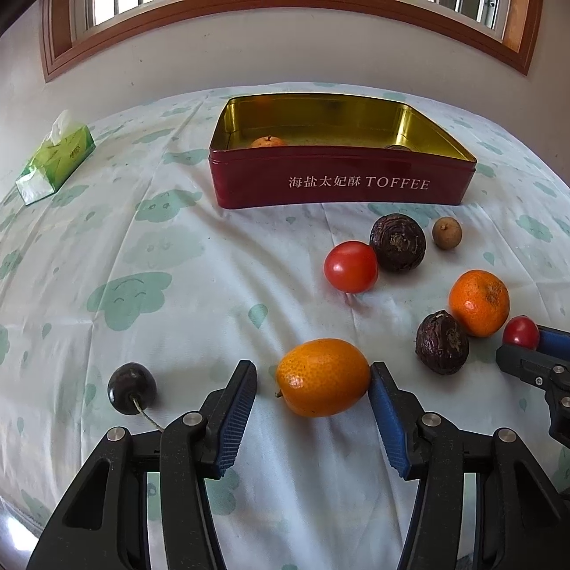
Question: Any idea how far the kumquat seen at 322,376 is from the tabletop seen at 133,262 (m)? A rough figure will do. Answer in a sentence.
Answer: Measured point to point, the kumquat seen at 322,376 and the tabletop seen at 133,262 are 0.16 meters apart.

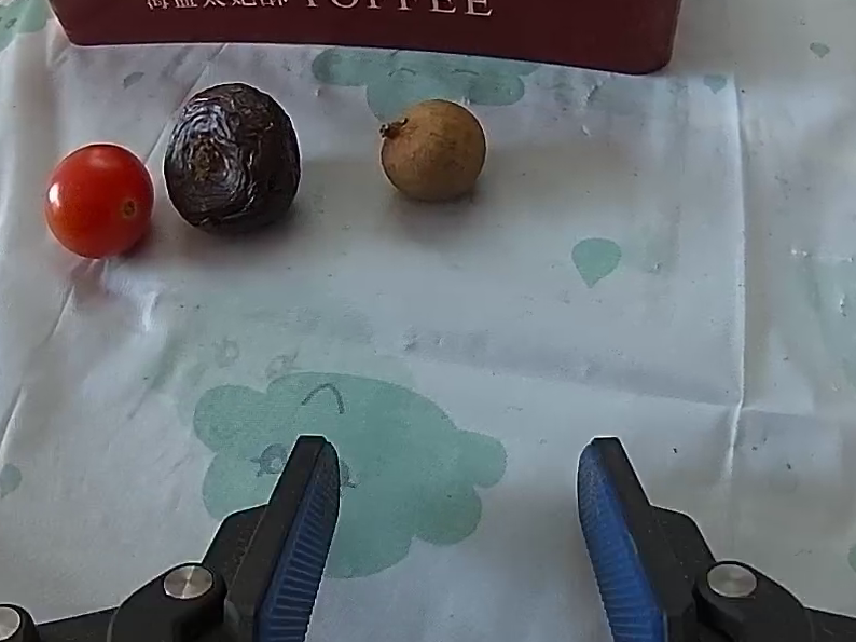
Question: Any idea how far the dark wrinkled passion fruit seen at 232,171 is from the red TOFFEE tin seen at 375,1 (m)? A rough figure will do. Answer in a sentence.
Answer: Measured point to point, the dark wrinkled passion fruit seen at 232,171 and the red TOFFEE tin seen at 375,1 are 0.07 meters apart.

